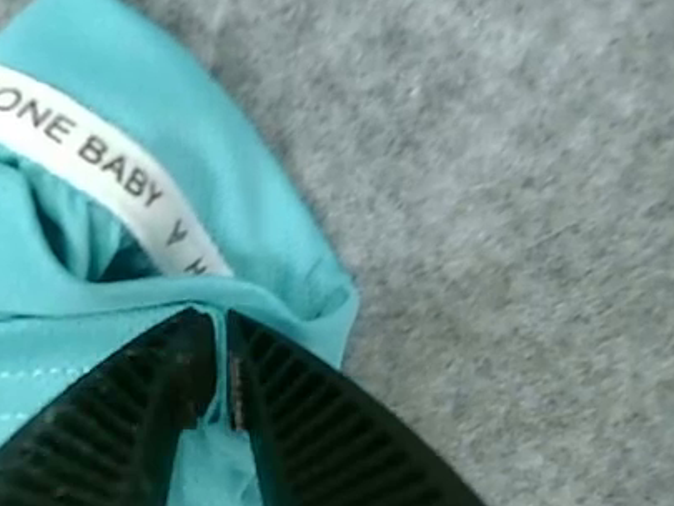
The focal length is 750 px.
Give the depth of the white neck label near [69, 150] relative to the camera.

10.7 centimetres.

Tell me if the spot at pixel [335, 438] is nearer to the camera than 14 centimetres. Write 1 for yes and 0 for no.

1

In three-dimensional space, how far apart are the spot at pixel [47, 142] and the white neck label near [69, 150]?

0.3 centimetres.

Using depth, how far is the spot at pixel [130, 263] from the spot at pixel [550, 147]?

7.2 centimetres.

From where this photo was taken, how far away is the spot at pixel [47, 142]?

10.6 centimetres.

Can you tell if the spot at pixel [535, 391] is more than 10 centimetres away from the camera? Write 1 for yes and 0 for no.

1

